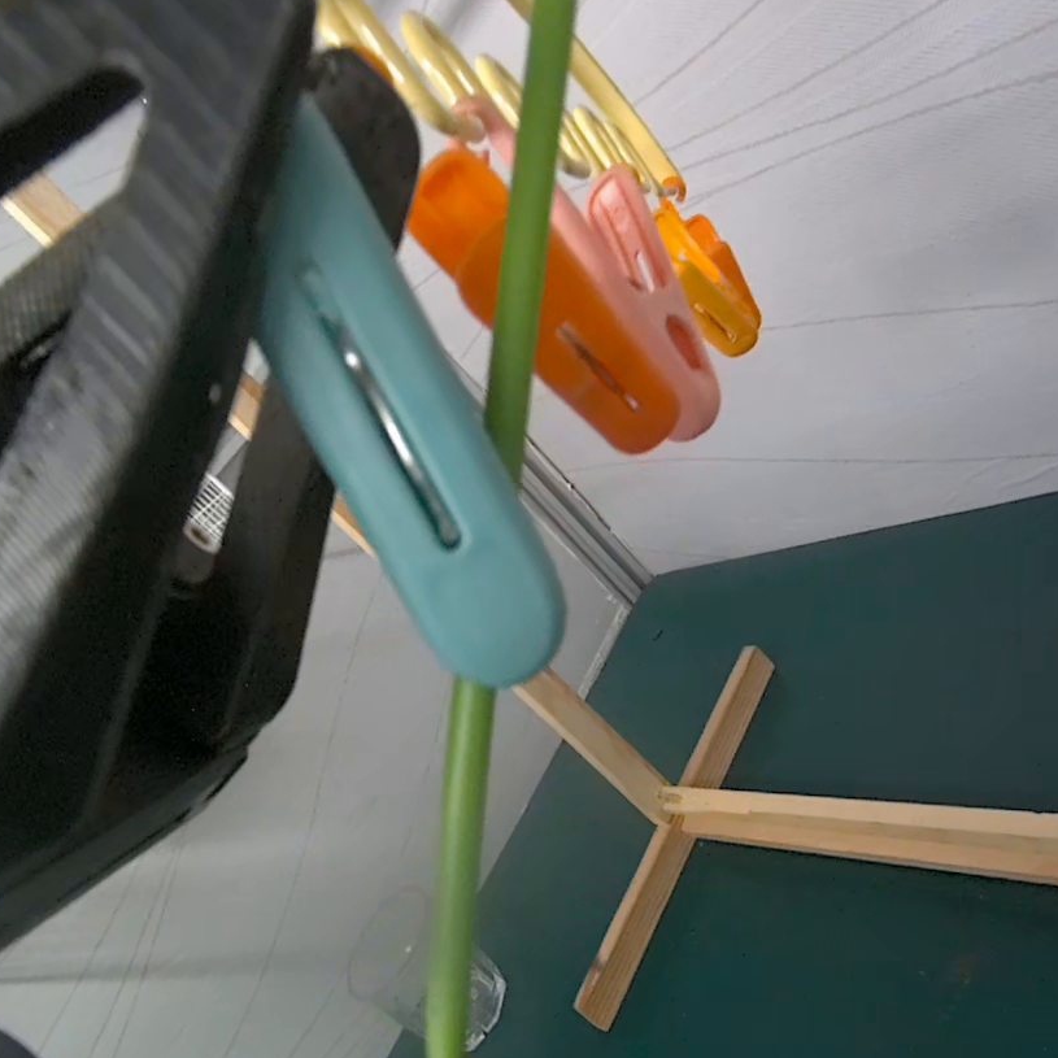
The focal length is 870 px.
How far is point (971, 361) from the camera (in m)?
0.553
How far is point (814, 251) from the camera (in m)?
0.564
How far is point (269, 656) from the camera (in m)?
0.115
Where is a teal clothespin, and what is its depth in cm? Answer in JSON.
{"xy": [360, 364], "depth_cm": 8.3}
